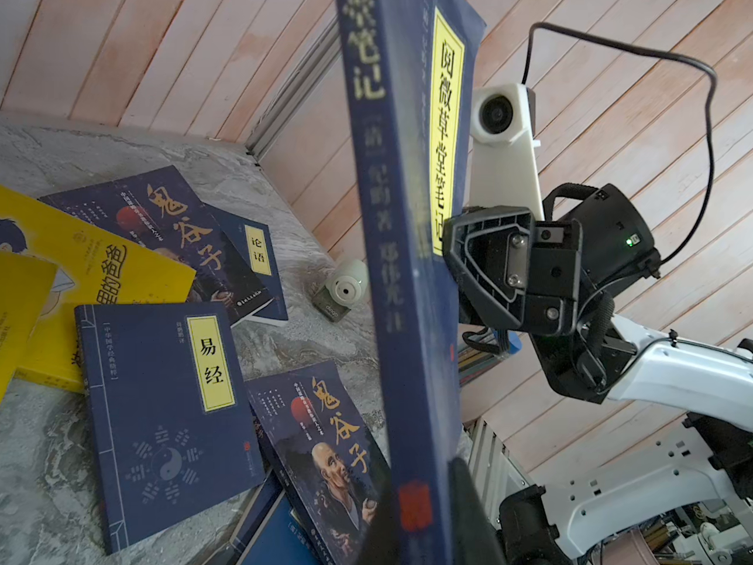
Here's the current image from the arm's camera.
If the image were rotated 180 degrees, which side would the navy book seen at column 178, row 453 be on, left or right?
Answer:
right
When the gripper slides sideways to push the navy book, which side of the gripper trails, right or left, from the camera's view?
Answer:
right
